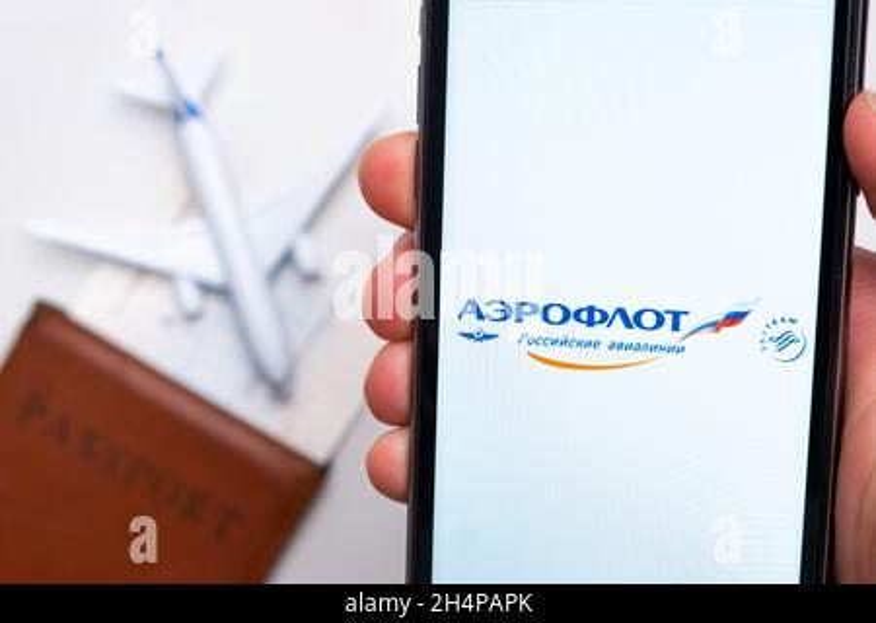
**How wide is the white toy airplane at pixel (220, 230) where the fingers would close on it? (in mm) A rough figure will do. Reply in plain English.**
Approximately 110 mm.

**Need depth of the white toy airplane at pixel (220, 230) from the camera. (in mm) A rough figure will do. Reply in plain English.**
Around 477 mm.

